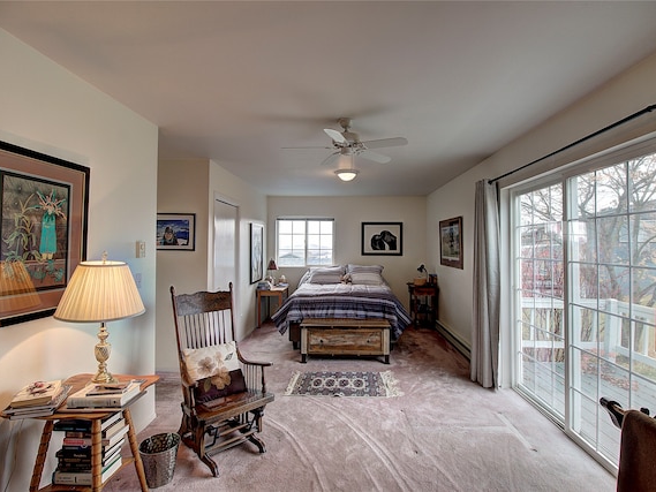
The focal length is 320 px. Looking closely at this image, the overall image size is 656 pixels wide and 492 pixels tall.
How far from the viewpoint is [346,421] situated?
2.59 metres

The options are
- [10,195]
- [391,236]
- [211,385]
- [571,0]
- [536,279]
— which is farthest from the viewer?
[391,236]

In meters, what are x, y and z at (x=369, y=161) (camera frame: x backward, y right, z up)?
(-3.73, 0.49, 0.98)

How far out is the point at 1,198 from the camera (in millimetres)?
1531

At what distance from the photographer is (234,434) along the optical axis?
2426 millimetres

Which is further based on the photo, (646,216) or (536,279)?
(536,279)

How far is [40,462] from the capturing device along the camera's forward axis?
160 cm

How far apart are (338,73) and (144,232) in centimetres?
190

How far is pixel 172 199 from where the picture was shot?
12.2ft

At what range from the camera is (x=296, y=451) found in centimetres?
224

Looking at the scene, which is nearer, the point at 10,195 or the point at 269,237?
the point at 10,195

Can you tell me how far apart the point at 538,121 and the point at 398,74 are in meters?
1.35

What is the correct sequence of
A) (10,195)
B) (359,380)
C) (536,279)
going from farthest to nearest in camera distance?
(359,380) → (536,279) → (10,195)

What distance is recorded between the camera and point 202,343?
2.52m

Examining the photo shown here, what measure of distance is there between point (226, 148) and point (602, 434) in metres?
3.80

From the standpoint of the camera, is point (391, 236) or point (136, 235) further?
point (391, 236)

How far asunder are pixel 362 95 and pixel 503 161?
182cm

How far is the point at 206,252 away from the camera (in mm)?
3651

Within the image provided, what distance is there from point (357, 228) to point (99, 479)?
17.0ft

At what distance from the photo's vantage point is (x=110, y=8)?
136 centimetres

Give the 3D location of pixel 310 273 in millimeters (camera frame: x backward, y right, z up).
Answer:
(-5670, -293, -492)

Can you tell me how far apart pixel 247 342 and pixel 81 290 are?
10.8 ft

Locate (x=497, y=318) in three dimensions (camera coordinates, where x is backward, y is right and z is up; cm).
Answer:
(-306, 167, -71)
